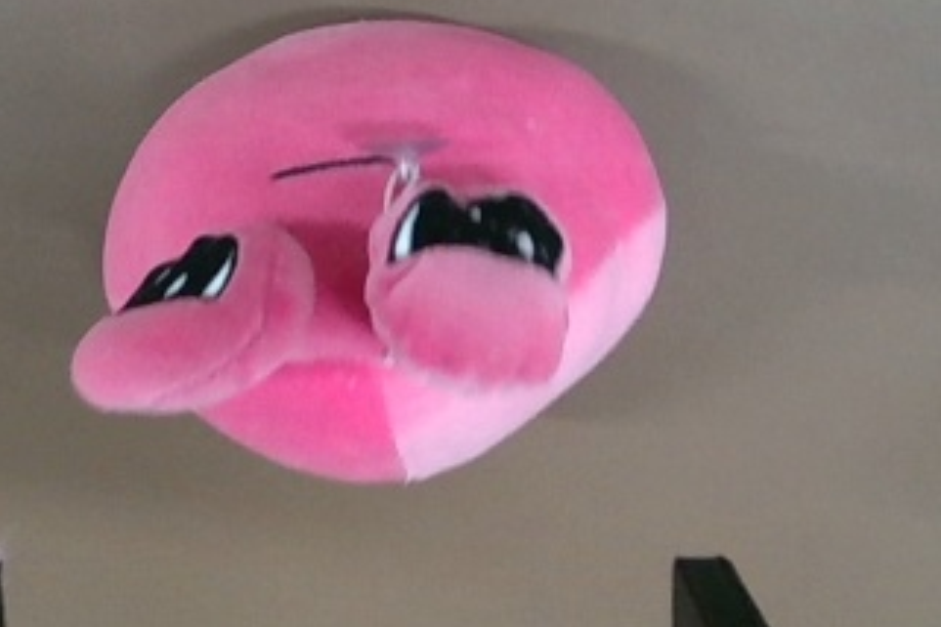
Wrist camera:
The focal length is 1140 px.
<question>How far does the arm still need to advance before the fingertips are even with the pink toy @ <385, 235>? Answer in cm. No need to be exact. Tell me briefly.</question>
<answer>The pink toy @ <385, 235>: 12 centimeters.</answer>
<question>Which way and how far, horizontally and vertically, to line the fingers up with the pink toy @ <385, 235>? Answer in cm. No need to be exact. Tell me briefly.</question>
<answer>0 centimeters to the right and 3 centimeters up.</answer>
